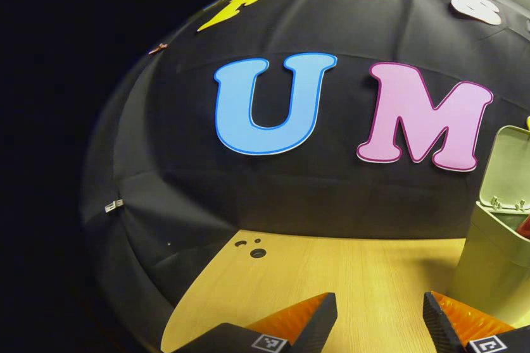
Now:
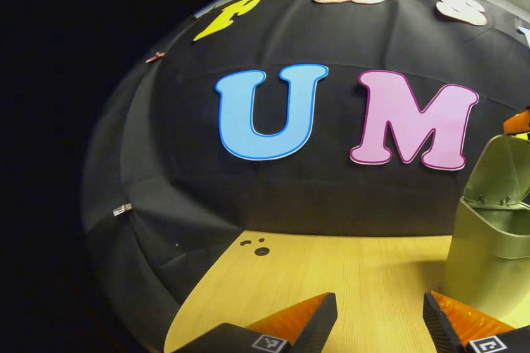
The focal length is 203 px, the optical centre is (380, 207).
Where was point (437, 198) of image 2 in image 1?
[446, 200]
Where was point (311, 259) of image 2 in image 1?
[311, 262]
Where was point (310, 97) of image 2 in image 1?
[316, 88]
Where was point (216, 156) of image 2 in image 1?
[212, 150]
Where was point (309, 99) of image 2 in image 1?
[315, 90]
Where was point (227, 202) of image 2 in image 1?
[222, 199]
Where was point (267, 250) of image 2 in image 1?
[264, 251]
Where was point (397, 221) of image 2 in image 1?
[403, 223]
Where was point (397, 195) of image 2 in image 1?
[404, 196]
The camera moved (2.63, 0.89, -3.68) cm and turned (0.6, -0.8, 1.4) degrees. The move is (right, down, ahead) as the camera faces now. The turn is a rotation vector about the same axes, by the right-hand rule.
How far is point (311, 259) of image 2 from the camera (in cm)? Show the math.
Same point in image 1: (311, 262)
Lens distortion: too large to triangulate
Depth by eye ~ 55.5 cm
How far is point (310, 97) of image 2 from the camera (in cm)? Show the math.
Same point in image 1: (316, 88)
Lens distortion: too large to triangulate
Depth by eye ~ 42.4 cm
